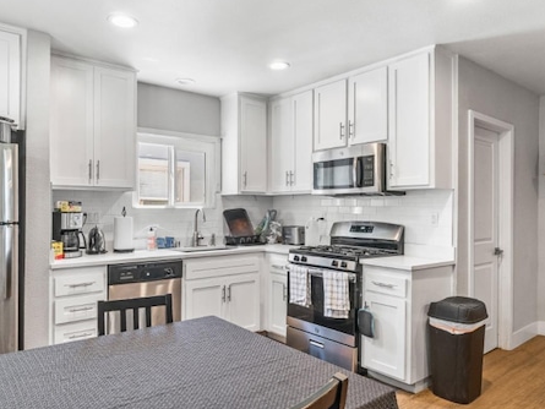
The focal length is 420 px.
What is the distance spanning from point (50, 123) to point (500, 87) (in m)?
3.83

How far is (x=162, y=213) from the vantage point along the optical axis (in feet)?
13.5

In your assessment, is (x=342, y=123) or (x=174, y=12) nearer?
(x=174, y=12)

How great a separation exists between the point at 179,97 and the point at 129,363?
332 cm

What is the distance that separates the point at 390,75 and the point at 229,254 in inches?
79.8

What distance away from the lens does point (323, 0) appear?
8.16ft

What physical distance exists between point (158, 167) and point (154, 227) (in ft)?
1.99

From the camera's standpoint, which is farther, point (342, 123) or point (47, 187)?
point (342, 123)

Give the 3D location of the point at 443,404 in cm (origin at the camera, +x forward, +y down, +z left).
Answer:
(284, 136, -116)

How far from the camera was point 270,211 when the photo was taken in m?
4.85

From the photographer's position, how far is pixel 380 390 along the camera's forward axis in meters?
1.24

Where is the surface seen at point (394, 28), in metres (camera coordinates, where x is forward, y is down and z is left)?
(2.89, -1.17, -0.81)

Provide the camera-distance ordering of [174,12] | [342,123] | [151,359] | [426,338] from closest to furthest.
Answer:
1. [151,359]
2. [174,12]
3. [426,338]
4. [342,123]

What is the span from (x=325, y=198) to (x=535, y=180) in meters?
2.19

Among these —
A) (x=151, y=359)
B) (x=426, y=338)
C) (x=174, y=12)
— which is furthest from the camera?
(x=426, y=338)

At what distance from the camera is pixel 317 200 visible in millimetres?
4462

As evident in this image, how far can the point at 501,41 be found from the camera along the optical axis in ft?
10.3

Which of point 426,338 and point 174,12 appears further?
point 426,338

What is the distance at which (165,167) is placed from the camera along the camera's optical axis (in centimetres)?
421

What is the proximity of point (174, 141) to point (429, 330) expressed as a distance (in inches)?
114

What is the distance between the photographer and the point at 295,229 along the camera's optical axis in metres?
4.51

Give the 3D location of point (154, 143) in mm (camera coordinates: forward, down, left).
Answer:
(4136, -600, 1173)

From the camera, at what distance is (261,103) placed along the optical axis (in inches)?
180
